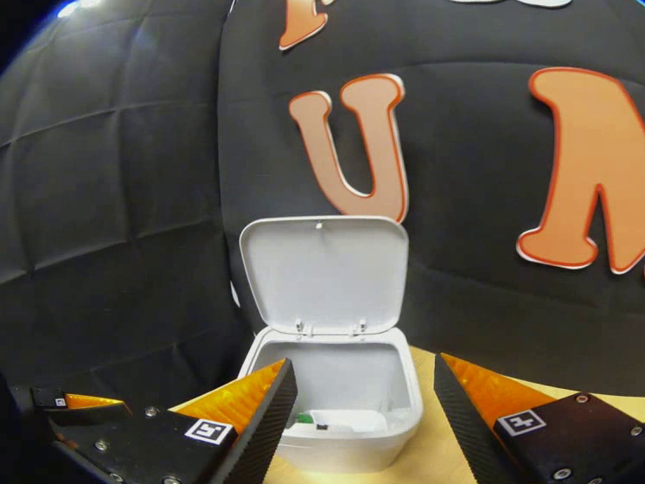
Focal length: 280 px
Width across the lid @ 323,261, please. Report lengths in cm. 21.5 cm
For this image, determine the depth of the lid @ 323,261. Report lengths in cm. Around 35.4 cm.
